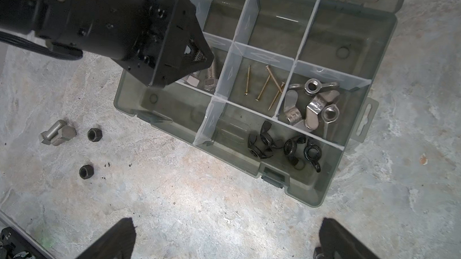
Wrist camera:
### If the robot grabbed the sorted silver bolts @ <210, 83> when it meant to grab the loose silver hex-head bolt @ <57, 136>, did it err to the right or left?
Right

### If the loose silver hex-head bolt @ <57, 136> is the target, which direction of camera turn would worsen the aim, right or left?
Right

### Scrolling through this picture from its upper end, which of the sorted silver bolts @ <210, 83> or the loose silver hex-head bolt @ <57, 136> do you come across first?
The sorted silver bolts

